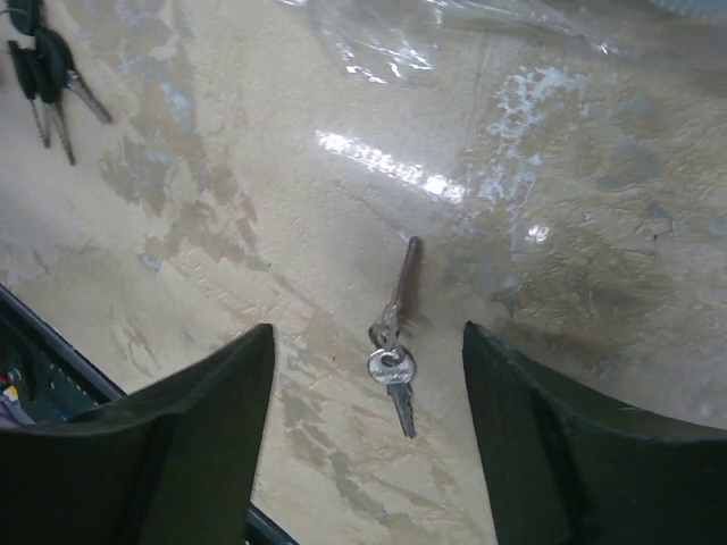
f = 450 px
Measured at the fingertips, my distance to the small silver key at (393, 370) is 4.4 centimetres.
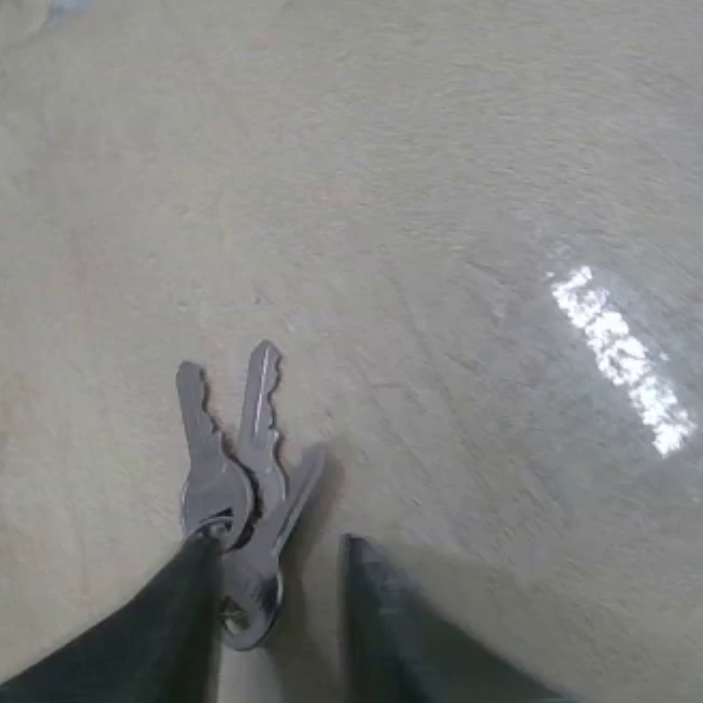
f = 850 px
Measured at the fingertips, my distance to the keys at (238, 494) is 1.8 centimetres.
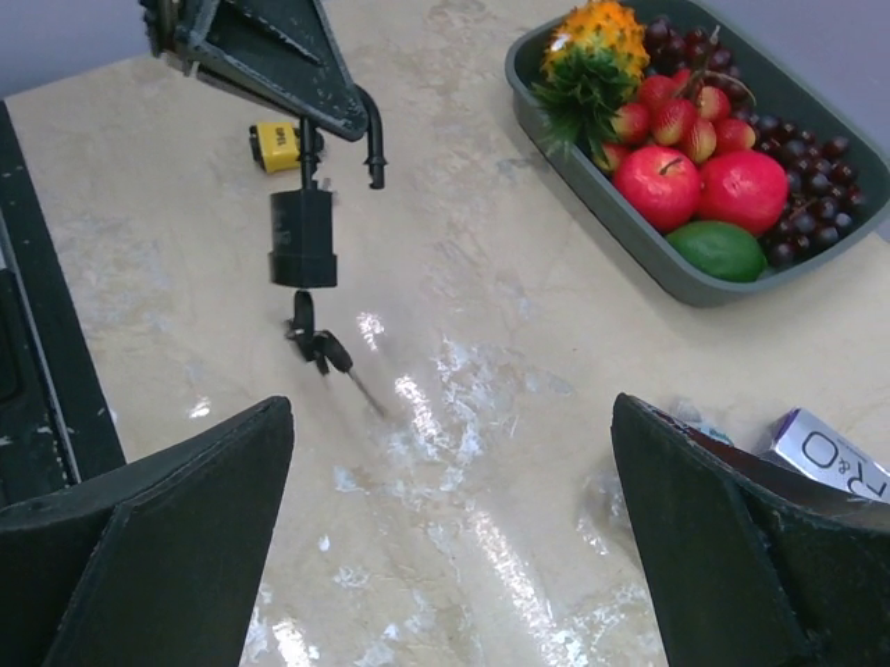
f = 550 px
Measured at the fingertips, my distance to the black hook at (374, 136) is 17.7 centimetres.
